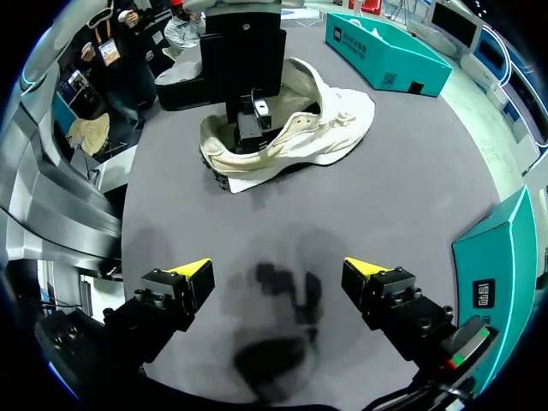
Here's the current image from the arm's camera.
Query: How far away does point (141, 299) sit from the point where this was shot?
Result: about 54 mm
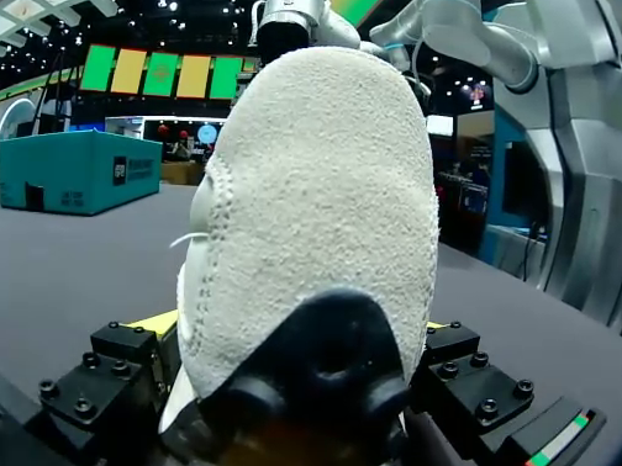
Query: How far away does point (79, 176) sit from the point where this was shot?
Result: about 289 mm
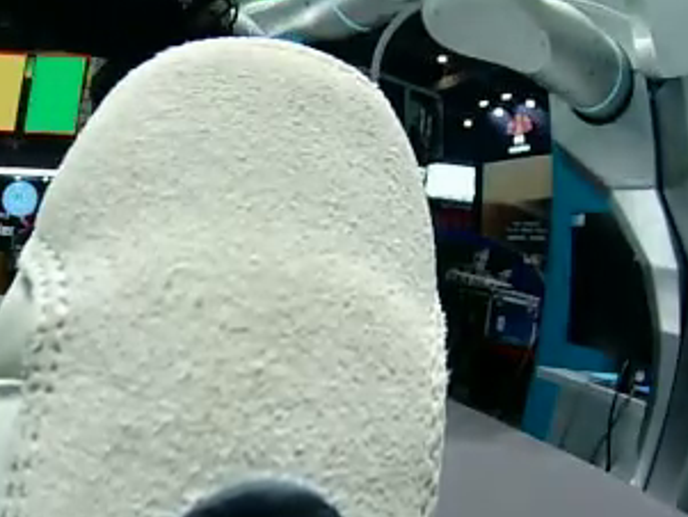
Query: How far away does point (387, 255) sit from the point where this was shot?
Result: about 67 mm
